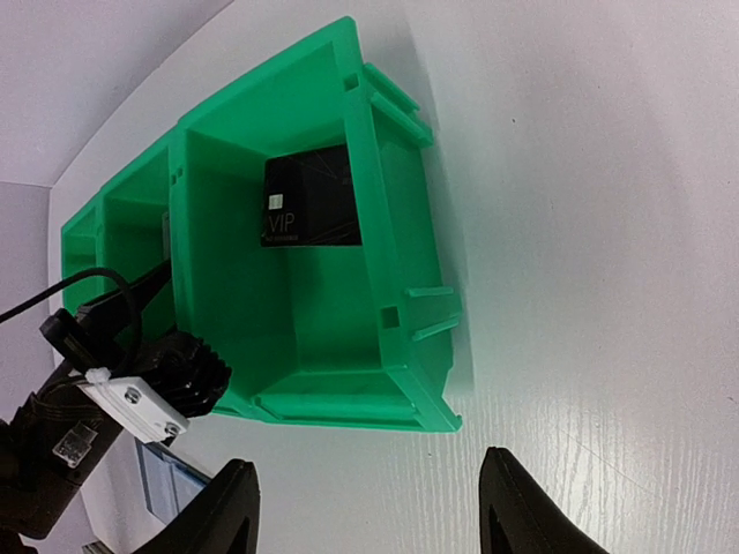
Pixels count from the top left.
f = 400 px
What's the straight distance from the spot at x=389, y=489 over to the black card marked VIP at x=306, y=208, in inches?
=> Roughly 6.8 inches.
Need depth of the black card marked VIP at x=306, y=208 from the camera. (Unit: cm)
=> Roughly 21.3 centimetres.
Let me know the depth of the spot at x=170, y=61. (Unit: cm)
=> Roughly 36.0 centimetres.
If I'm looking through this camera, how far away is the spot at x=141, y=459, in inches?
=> Roughly 14.7 inches.
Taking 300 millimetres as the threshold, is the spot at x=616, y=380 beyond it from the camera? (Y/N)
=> N.
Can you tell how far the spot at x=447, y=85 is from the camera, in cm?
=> Roughly 19.8 centimetres.
